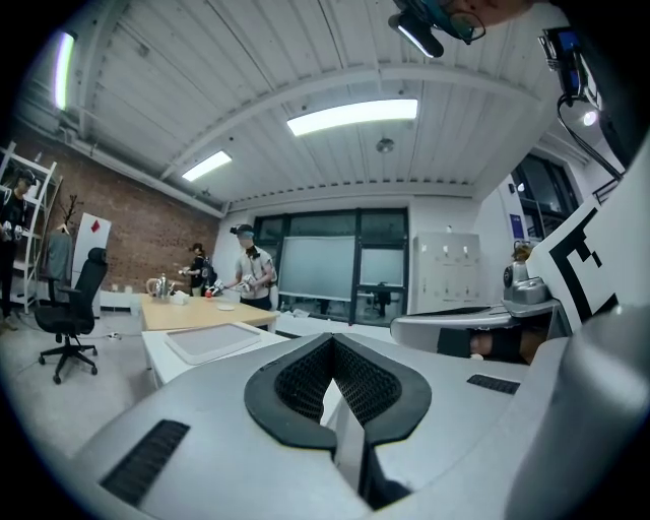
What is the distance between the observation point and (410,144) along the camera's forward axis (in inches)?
61.65

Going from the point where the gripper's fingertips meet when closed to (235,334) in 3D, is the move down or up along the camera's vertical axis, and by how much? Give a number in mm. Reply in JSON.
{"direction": "down", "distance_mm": 330}

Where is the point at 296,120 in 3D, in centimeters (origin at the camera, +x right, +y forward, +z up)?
(-29.6, 111.6, 125.2)

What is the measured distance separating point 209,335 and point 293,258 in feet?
8.64

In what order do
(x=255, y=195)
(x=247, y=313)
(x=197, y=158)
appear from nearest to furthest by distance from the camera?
(x=247, y=313)
(x=197, y=158)
(x=255, y=195)

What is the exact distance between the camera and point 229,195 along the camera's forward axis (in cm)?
316.2

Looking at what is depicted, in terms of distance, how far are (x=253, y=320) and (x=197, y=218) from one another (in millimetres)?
3552

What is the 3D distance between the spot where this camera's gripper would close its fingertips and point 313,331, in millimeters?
2755

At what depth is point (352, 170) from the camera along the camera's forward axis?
2.24 m

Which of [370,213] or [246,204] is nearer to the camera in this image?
[370,213]

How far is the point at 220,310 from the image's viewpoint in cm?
109.0

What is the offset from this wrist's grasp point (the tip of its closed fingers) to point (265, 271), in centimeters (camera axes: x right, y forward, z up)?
(-72.0, 155.6, -11.3)

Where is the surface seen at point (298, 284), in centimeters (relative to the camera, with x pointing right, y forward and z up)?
(-61.1, 303.3, -56.3)

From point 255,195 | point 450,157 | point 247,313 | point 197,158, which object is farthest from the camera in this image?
point 255,195

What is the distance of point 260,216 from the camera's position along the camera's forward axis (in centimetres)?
364.5

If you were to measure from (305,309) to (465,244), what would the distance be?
2854 millimetres

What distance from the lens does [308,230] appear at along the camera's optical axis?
10.635 feet

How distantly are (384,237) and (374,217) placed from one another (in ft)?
1.42

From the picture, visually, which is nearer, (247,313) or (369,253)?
(247,313)

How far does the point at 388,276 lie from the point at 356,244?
2.658 ft

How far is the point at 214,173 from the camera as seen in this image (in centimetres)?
230.4

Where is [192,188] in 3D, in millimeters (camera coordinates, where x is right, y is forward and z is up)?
(-3181, 2723, 1610)

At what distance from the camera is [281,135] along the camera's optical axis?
1.63 m

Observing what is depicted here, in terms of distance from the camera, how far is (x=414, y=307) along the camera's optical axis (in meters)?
1.84

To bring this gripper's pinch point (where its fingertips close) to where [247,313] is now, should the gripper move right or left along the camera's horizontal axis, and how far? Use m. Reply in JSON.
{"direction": "left", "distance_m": 0.695}

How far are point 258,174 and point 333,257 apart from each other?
2082 mm
